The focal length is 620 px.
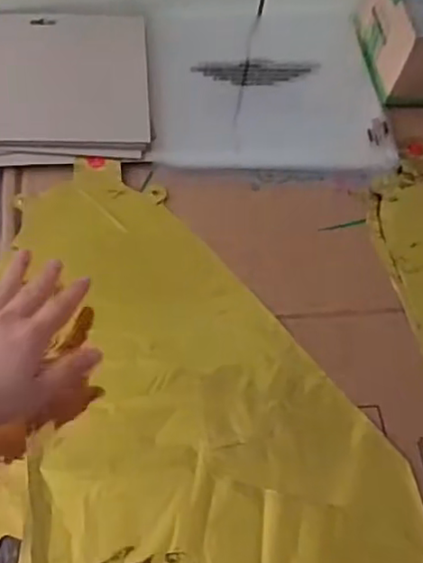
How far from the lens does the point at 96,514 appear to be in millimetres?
397

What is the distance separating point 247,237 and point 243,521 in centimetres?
22.8

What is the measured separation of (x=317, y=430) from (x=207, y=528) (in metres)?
0.106

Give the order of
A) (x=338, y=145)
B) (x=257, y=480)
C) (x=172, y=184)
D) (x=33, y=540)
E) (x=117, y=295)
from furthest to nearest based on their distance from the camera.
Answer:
(x=338, y=145) > (x=172, y=184) > (x=117, y=295) > (x=257, y=480) > (x=33, y=540)

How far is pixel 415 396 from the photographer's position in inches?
18.58

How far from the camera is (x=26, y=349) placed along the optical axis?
0.390 metres

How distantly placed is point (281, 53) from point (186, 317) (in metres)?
0.352

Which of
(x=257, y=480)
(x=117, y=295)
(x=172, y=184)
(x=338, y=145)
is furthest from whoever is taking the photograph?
(x=338, y=145)

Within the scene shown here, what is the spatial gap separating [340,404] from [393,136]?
10.60 inches

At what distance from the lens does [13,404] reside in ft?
1.225

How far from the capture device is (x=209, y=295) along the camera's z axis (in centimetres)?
48.6

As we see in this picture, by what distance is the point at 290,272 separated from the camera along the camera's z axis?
0.513m

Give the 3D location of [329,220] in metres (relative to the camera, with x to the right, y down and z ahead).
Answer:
(0.094, -0.048, 0.542)

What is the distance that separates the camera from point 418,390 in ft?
1.553

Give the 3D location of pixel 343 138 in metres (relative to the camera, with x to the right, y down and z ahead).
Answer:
(0.133, -0.146, 0.696)

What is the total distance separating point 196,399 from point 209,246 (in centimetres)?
13.5

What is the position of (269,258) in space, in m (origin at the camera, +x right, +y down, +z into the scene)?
(0.044, -0.017, 0.518)

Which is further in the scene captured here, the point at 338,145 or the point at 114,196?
the point at 338,145

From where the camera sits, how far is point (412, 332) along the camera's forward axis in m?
0.496

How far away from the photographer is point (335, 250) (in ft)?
1.731

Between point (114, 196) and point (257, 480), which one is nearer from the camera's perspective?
point (257, 480)

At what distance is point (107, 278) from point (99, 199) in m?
0.077

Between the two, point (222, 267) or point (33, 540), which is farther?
point (222, 267)
